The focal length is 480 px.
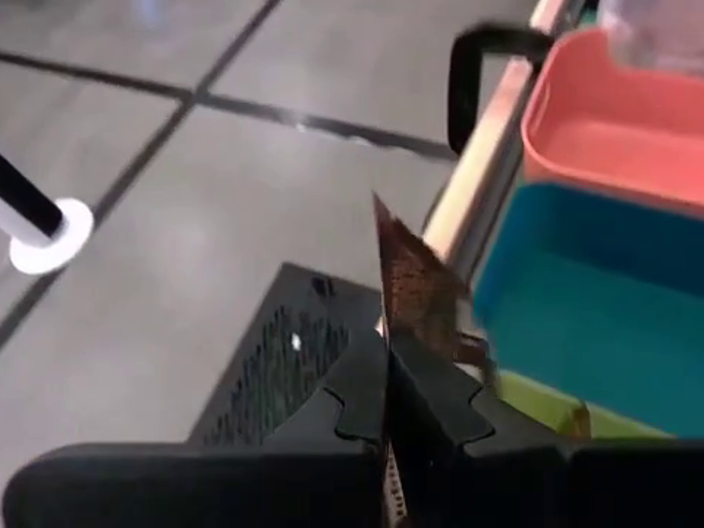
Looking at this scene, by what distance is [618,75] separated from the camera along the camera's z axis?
35.7 cm

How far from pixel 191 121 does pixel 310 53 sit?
53.3 centimetres

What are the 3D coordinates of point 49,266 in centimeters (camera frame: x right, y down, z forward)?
(-96.5, 0.6, 147.0)

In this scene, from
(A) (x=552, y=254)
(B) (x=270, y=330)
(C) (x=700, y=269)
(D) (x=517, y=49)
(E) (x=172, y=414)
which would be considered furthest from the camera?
(E) (x=172, y=414)

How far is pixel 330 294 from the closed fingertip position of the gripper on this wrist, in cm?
52.0

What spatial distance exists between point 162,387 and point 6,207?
0.73m

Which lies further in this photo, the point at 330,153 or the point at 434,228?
the point at 330,153

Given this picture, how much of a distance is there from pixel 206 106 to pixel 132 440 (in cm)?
121.6

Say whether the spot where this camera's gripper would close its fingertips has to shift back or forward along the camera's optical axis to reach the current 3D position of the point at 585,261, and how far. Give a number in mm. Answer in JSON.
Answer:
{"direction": "forward", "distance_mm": 219}

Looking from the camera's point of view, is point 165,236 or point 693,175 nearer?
point 693,175

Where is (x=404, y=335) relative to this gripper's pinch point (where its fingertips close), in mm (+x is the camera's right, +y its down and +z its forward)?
(4, -5, -10)

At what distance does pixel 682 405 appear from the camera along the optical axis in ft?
0.91

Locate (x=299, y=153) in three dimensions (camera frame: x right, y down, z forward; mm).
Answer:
(-175, -369, 1582)

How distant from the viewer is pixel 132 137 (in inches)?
69.02

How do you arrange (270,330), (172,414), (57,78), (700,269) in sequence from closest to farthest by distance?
(700,269), (270,330), (172,414), (57,78)

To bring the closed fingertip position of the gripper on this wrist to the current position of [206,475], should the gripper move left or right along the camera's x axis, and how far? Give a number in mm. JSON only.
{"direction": "left", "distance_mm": 18}

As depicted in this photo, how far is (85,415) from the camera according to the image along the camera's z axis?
1.20 metres

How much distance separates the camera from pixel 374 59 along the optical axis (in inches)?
70.17

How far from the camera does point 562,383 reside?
0.962 ft

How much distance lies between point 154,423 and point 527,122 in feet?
3.80

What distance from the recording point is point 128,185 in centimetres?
162.0

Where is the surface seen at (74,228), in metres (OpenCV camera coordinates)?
(-0.923, -0.120, 1.538)

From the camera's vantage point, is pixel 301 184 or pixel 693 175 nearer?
pixel 693 175

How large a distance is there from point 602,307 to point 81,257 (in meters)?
1.56

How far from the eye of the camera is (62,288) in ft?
4.69

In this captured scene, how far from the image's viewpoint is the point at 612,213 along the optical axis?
0.29 meters

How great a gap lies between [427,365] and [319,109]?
5.579 ft
